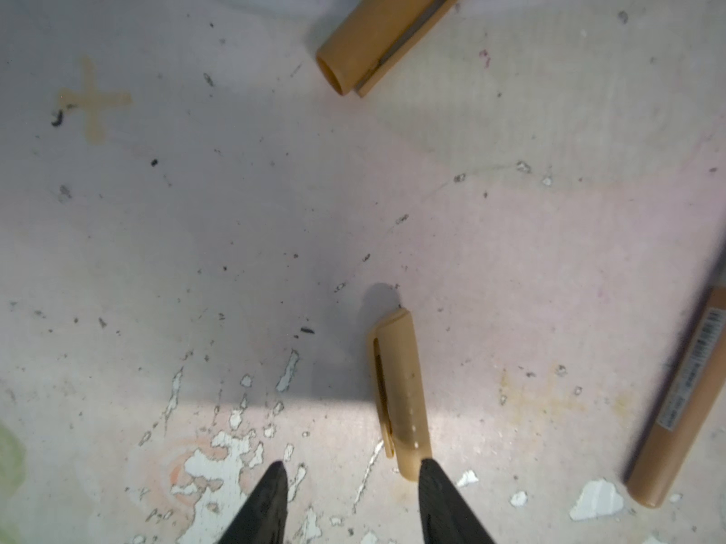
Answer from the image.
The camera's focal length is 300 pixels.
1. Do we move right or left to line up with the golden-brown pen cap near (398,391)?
Right
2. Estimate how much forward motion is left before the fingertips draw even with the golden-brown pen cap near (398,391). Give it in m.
0.016m
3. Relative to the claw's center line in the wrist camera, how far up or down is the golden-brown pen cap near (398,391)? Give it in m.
Up: 0.012m
